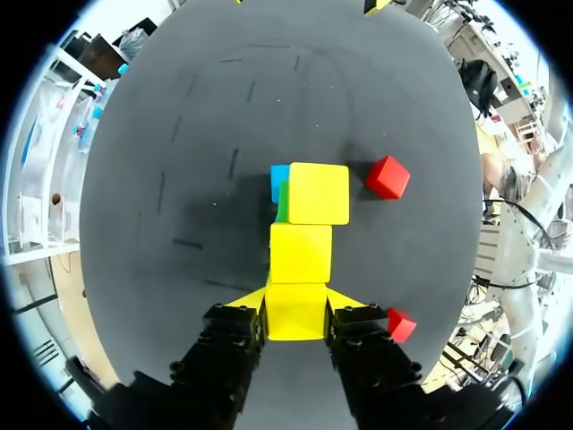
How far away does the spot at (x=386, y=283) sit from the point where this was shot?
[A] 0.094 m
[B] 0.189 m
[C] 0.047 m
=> B
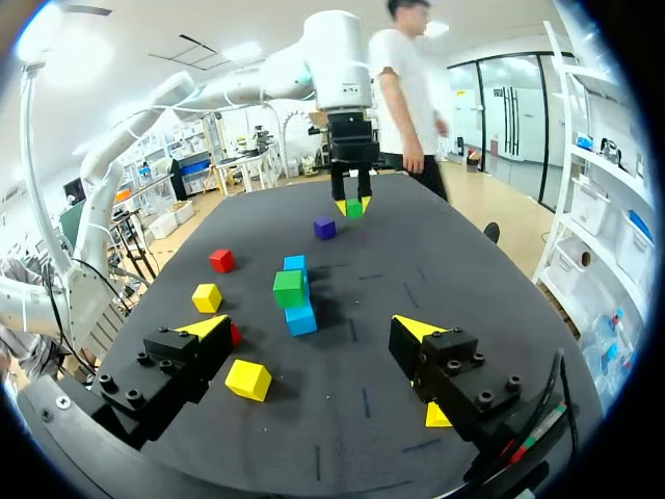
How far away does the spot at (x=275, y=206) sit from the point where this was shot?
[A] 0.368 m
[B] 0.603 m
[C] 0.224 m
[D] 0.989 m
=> B
